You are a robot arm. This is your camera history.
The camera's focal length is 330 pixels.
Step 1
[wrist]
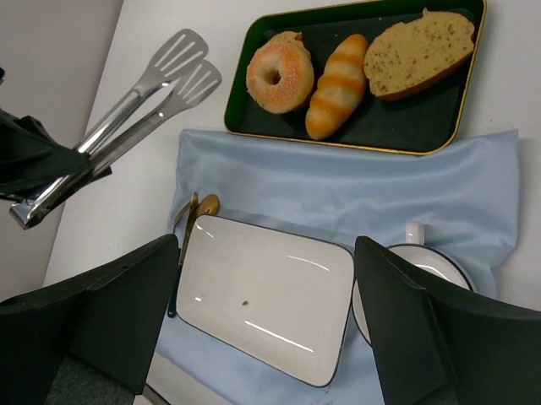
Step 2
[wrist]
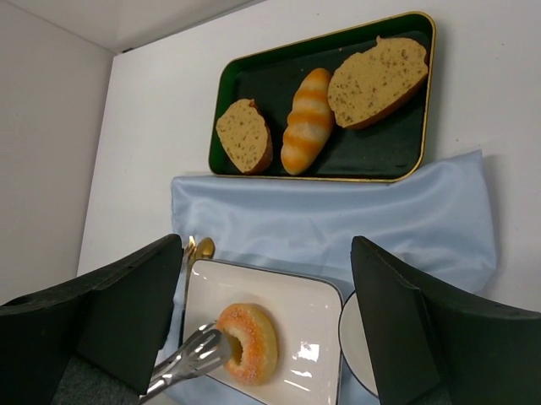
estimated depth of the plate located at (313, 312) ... 36.5 centimeters.
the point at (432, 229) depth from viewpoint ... 30.5 centimeters.
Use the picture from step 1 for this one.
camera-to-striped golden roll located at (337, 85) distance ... 37.9 centimeters.
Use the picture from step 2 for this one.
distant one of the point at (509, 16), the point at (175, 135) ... The point at (175, 135).
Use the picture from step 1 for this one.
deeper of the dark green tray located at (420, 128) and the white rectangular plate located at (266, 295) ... The white rectangular plate.
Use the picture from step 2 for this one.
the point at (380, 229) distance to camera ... 34.1 centimeters.
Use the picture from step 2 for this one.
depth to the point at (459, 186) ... 28.9 centimeters.
